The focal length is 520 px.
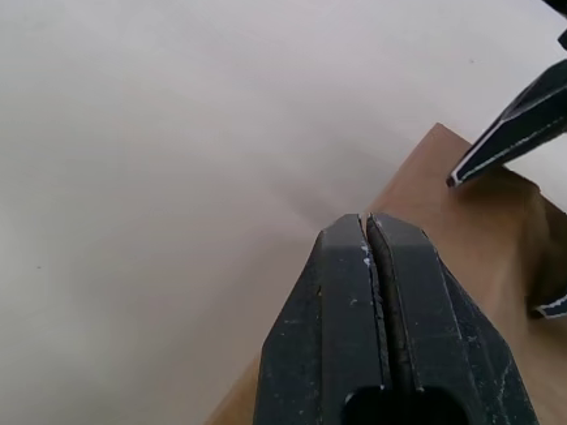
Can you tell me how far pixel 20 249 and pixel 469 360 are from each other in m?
0.122

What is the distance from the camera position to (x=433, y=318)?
6.3 centimetres

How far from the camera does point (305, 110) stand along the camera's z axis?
237 mm

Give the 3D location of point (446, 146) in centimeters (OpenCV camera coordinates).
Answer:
(4.9, -2.0, 15.0)

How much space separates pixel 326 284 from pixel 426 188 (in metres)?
0.073

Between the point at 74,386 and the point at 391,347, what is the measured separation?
89mm

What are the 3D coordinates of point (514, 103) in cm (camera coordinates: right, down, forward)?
(6.6, -3.1, 14.3)

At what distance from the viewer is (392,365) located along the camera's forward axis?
6.1cm

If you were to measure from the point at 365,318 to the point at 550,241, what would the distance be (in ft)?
0.338

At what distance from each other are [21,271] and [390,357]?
0.359ft

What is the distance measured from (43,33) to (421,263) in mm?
185

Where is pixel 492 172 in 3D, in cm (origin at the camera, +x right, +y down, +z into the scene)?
(6.3, -1.2, 15.1)

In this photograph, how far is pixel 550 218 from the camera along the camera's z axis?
154mm

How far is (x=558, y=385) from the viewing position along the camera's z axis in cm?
11.6

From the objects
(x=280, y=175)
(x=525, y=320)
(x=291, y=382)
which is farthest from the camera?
(x=280, y=175)

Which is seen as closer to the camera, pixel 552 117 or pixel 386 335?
pixel 386 335

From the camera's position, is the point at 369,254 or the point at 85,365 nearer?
the point at 369,254

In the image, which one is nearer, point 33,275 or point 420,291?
point 420,291

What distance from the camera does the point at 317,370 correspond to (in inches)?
2.41

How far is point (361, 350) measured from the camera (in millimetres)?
61

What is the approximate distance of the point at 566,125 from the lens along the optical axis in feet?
0.471

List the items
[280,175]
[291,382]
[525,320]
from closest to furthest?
[291,382], [525,320], [280,175]

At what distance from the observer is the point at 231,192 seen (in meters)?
0.186
